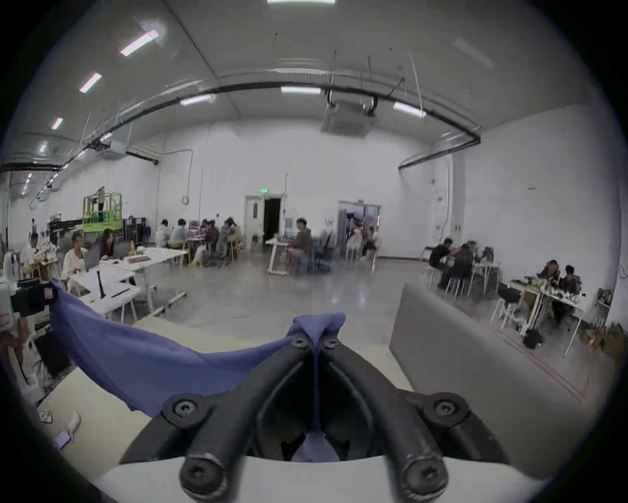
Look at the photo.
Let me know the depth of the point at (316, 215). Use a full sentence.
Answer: In this image, the depth of the point at (316, 215) is roughly 666.3 cm.
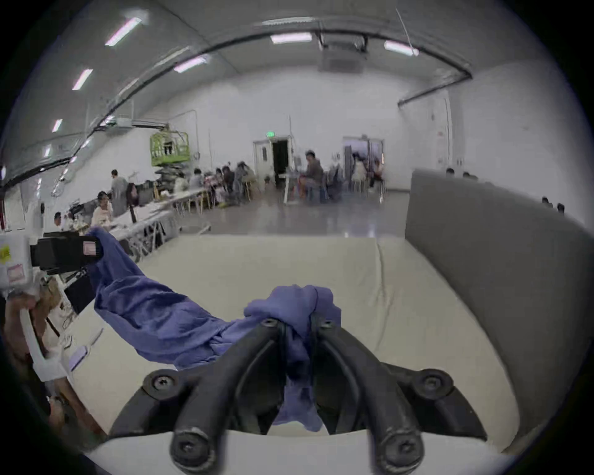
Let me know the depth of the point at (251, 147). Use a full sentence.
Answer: In this image, the depth of the point at (251, 147) is roughly 616.5 cm.
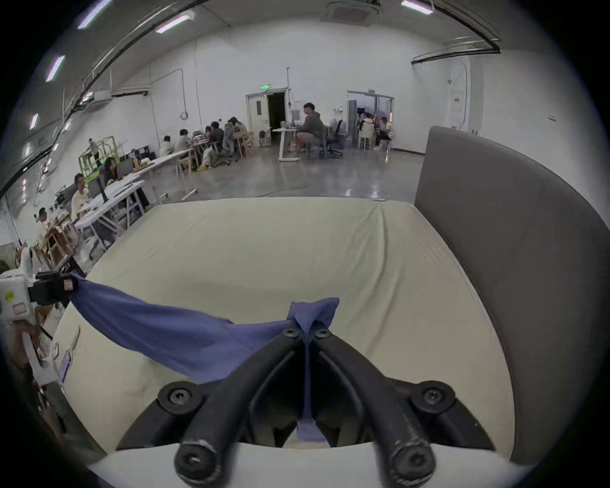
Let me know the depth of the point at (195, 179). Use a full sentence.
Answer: In this image, the depth of the point at (195, 179) is roughly 330.1 cm.
